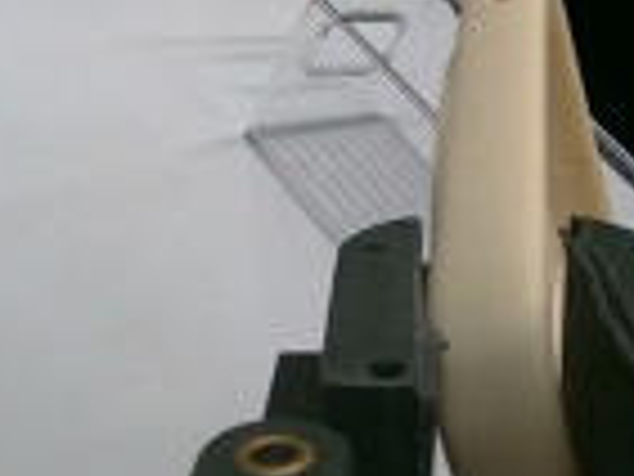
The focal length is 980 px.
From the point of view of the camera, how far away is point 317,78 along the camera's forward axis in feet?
1.352

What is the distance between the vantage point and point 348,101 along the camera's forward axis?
0.442m

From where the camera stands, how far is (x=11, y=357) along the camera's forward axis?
28.1cm

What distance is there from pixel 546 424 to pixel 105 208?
277 mm

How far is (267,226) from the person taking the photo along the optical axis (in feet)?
1.231

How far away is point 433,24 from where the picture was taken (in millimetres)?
583

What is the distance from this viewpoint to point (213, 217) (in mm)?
365

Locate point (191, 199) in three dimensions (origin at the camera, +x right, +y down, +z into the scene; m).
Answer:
(-0.045, -0.014, 0.366)

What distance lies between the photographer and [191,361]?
1.013 feet

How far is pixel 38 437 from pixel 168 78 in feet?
0.638

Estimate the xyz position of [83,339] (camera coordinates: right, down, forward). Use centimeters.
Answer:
(-6.9, 3.0, 29.7)

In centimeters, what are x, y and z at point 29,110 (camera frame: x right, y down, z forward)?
(-10.3, -4.6, 36.3)

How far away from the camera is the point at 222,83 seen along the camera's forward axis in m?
0.435

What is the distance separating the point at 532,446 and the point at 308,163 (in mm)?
334

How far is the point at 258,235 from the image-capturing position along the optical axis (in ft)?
1.212

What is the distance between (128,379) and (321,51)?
168 millimetres
